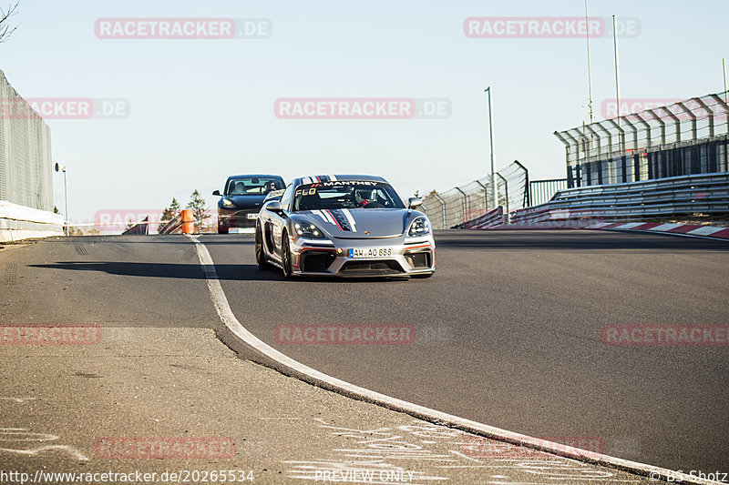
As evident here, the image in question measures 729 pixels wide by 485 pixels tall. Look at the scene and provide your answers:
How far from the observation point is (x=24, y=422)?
4.20 meters

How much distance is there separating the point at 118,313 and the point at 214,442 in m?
4.09

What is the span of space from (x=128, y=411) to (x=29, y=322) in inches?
124

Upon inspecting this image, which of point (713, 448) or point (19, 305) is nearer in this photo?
point (713, 448)

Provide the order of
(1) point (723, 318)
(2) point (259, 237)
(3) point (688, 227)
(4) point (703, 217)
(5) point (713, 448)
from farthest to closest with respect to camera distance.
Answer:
(4) point (703, 217) → (3) point (688, 227) → (2) point (259, 237) → (1) point (723, 318) → (5) point (713, 448)

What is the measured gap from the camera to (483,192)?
1259 inches

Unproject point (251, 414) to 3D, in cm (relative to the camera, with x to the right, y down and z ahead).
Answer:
(-63, 95, 451)

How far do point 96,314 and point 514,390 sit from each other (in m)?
4.27

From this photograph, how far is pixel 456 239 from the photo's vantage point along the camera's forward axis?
56.1 feet

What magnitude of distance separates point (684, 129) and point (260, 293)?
17332 mm

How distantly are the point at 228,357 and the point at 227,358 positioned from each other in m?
0.06

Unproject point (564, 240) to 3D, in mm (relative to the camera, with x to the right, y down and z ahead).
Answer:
(3944, -36, 16125)

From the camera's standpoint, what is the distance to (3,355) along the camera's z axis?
585 cm

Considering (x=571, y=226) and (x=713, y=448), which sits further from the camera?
(x=571, y=226)

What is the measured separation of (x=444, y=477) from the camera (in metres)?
3.62

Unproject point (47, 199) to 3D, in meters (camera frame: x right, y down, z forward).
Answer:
(-9.74, -1.32, 25.14)

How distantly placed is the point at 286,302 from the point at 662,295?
399 cm

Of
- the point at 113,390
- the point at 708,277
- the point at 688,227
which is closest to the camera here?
the point at 113,390

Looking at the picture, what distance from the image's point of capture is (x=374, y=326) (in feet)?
23.7

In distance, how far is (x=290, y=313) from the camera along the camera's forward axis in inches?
312

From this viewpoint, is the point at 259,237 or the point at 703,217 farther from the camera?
the point at 703,217

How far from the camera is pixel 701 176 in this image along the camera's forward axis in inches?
845

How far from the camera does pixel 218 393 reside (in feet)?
16.2
